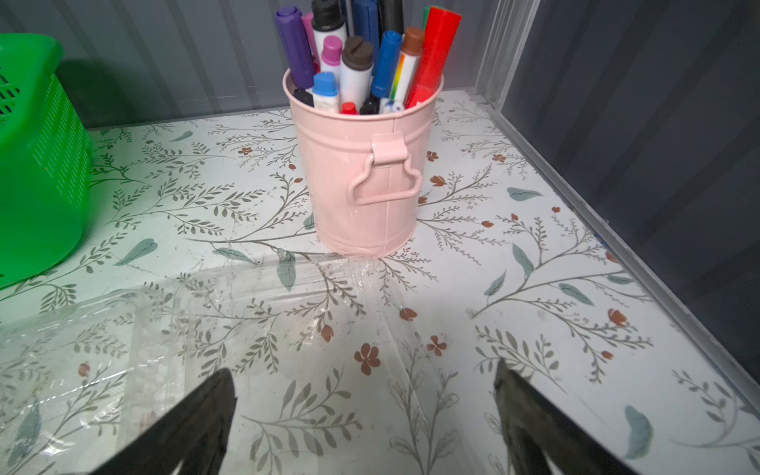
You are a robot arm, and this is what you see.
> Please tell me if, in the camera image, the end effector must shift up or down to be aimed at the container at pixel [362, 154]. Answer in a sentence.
In image space, the end effector points at the container at pixel [362, 154] after moving up.
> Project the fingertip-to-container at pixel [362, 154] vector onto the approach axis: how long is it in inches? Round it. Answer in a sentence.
Only counting the approach direction, the container at pixel [362, 154] is forward of the fingertip plane by 4 inches.
